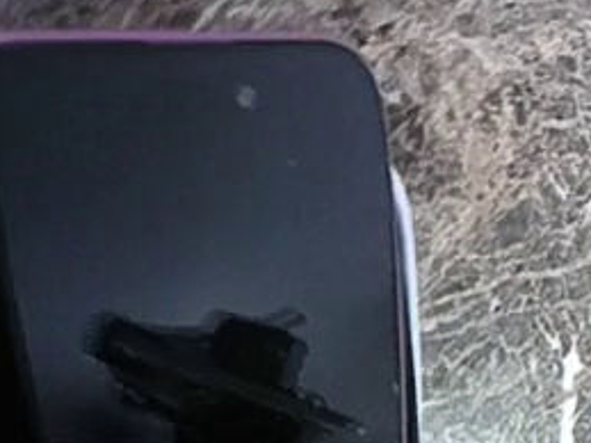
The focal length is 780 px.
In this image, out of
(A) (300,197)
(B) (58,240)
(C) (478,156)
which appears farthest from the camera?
(C) (478,156)

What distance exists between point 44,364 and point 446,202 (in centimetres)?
10.5

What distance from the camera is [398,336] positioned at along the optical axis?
126 millimetres

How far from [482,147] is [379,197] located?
0.060m

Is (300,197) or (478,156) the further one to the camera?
(478,156)

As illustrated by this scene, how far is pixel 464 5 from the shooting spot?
0.176m

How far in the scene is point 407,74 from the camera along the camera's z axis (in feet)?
0.551

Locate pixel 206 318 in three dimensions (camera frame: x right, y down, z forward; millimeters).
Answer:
(-12, 13, 107)

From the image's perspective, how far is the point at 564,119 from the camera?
19.2 cm

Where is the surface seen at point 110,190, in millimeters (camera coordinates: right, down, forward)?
(-25, -4, 103)

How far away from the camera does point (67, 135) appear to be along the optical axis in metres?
0.102

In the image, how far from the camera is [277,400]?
0.357ft

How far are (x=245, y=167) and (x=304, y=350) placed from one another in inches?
1.11

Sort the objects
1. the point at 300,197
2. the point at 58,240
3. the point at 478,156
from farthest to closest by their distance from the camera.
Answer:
the point at 478,156
the point at 300,197
the point at 58,240

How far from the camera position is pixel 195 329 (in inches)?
4.15

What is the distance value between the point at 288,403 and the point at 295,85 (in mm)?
48

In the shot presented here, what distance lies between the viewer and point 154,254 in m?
0.105

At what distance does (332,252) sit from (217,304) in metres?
0.021

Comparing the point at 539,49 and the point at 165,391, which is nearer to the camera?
the point at 165,391

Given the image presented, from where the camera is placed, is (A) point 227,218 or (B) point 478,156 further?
(B) point 478,156

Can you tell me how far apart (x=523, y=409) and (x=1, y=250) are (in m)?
0.141

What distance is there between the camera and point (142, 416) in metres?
0.099

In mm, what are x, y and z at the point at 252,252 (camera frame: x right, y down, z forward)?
(-6, 4, 113)
